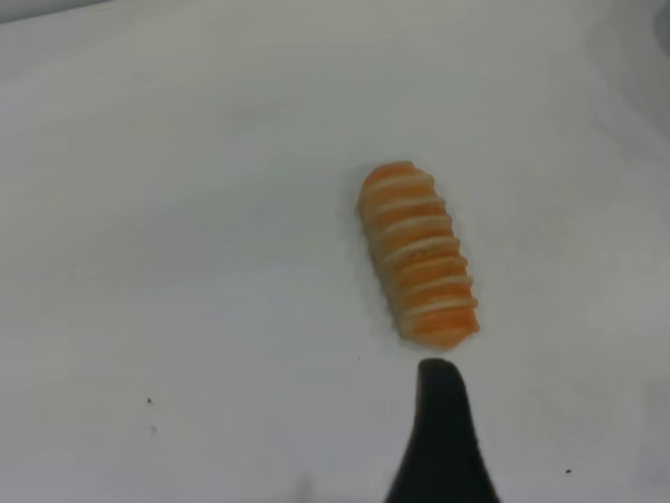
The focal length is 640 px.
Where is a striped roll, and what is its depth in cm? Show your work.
Pixel: (420, 264)
Endpoints: (384, 165), (450, 347)
Span in the image = √((450 − 384)² + (347 − 165)²) = 194 px
Real span ≈ 14.6 cm
Distance from the camera = focal length × real span / span in the image = 640 × 14.6 / 194 = 48.2 cm
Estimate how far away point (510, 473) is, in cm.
44.3
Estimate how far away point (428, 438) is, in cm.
9.7
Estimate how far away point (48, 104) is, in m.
0.542
